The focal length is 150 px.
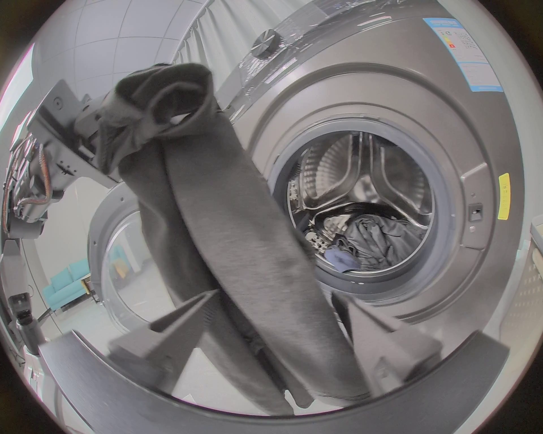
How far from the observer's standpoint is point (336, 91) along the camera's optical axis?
152 millimetres

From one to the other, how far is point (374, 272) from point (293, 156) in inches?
11.79

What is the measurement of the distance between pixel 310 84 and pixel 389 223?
1.236 feet

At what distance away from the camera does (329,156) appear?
46.7 centimetres

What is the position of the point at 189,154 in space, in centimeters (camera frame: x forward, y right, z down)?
(8.3, -5.3, -4.0)

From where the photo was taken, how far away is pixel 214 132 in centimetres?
8.7

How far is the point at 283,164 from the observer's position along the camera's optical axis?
24.9 cm

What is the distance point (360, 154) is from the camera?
38.7 centimetres

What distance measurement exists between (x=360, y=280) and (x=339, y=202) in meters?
0.288

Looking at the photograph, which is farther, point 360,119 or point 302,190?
point 302,190

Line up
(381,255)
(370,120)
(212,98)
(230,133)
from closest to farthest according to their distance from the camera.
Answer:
1. (212,98)
2. (230,133)
3. (370,120)
4. (381,255)

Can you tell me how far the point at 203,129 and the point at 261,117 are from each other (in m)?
0.202

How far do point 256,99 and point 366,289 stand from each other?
1.380 ft

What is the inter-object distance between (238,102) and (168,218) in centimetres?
28.6

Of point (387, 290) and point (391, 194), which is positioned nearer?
point (387, 290)

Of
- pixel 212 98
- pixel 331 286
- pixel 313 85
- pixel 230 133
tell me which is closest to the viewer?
pixel 212 98

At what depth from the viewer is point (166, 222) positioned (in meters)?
0.080

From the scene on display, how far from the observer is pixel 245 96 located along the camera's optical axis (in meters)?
0.231

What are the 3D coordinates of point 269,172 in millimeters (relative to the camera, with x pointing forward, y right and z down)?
(282, -5, -86)

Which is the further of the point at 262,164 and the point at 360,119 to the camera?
the point at 262,164

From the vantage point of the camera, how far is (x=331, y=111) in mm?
170

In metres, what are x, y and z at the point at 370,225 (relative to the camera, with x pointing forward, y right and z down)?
(0.355, 0.270, 0.024)

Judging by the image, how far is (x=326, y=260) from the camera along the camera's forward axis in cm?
35.4
